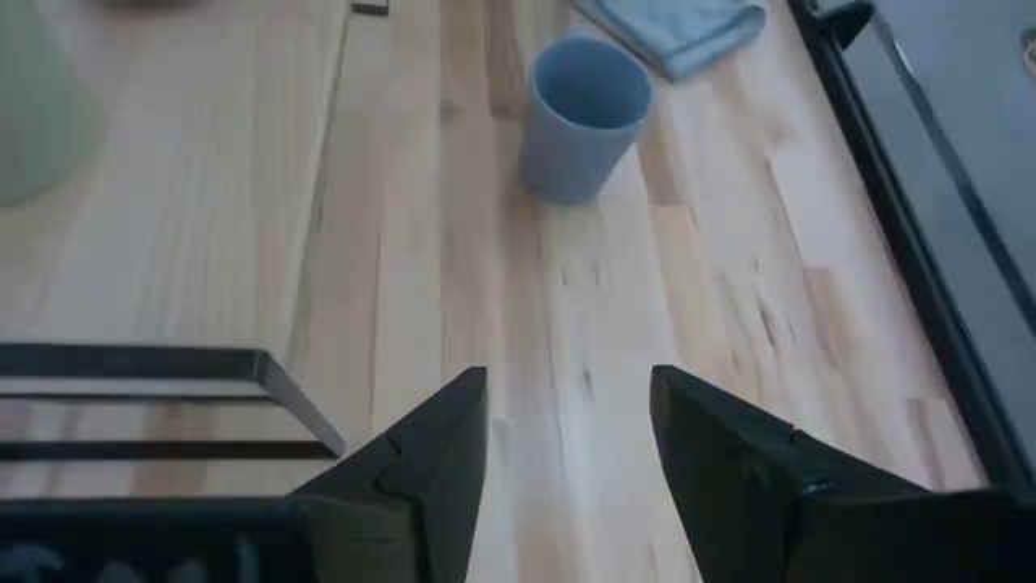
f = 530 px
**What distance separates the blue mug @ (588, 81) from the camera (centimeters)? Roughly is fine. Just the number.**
40

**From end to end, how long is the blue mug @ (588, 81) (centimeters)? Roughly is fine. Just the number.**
12

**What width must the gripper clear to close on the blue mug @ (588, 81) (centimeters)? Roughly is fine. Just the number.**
7

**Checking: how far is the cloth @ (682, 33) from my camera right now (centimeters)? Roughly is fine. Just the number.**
52

